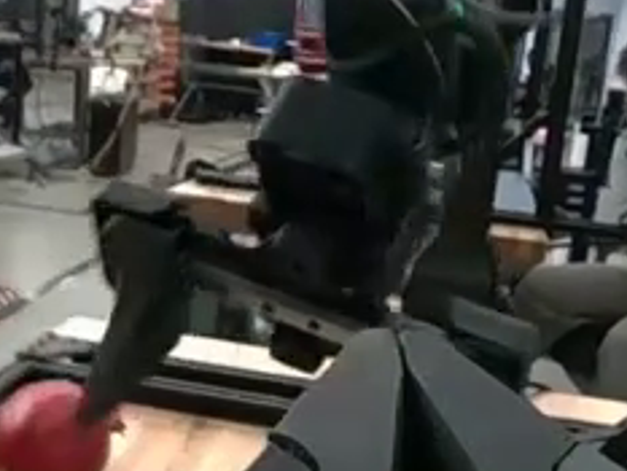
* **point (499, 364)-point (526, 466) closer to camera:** point (526, 466)
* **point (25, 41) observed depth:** 544.8cm
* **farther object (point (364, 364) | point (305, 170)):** point (305, 170)
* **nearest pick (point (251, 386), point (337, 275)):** point (337, 275)
